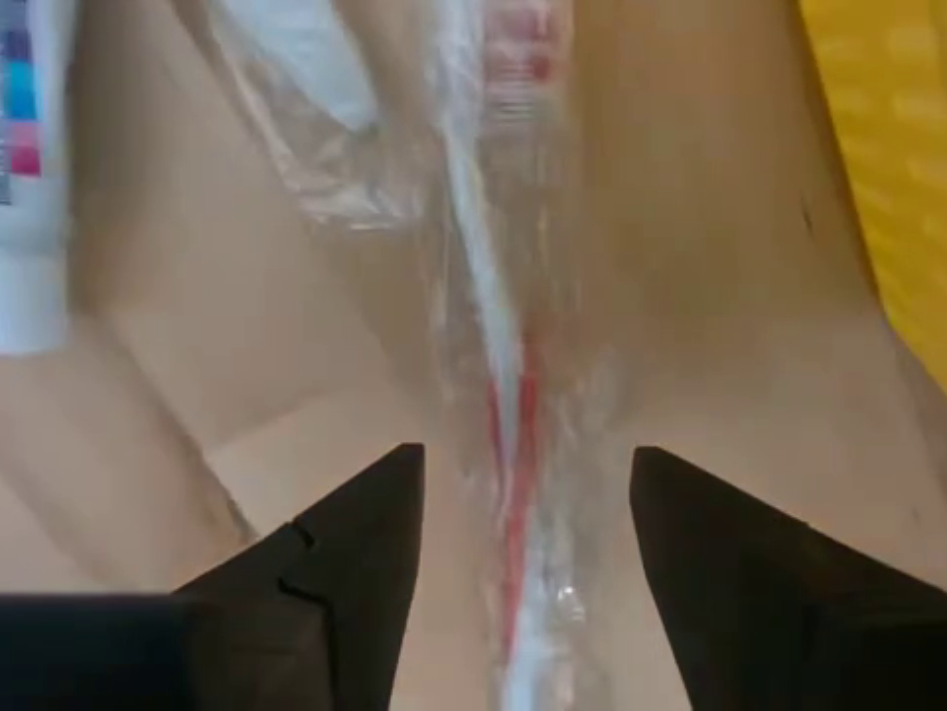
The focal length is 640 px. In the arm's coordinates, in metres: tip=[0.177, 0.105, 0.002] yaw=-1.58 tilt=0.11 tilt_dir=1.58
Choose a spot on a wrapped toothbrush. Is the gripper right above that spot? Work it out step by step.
Wrapped toothbrush: at (515, 427)
Where the gripper would land: (544, 428)
Gap right in the image ≈ -0.006 m
Gap up in the image ≈ 0.000 m
Image right, in the arm's axes = (cos(yaw), sin(yaw)) = (cos(-1.58), sin(-1.58)) = (-0.009, -1.000)
Image up, in the arm's axes = (-sin(yaw), cos(yaw)) = (1.000, -0.009)
Move = gap right * image right + gap up * image up = -0.006 * (-0.009, -1.000) + 0.000 * (1.000, -0.009) = (0.000, 0.006) m
Target = tip + move = (0.177, 0.105) + (0.000, 0.006) = (0.177, 0.111) m
Distance to move = sqrt(0.000^2 + 0.006^2) = 0.006 m
Lined up (within 0.02 m)? 0.006 < 0.02, so yes
